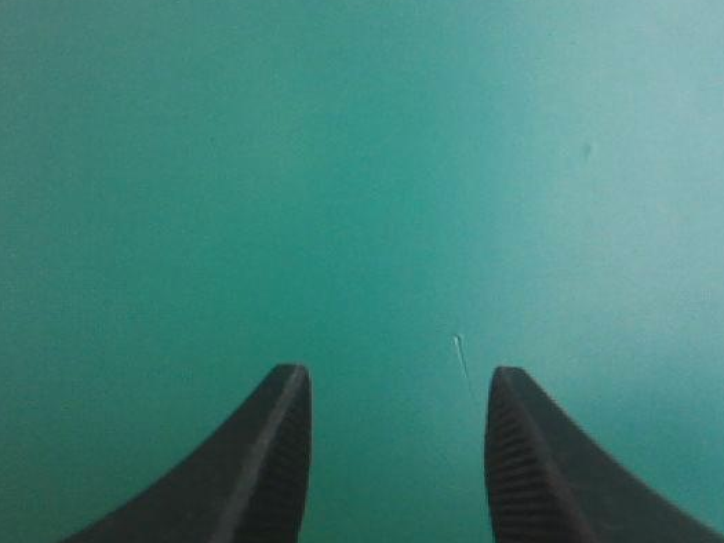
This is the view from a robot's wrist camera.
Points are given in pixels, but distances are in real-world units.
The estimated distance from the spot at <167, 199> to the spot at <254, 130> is 0.06 metres.
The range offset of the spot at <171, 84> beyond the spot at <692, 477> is 0.13 metres.
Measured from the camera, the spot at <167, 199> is 0.34 metres away.
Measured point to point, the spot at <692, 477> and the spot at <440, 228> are 0.12 metres apart.
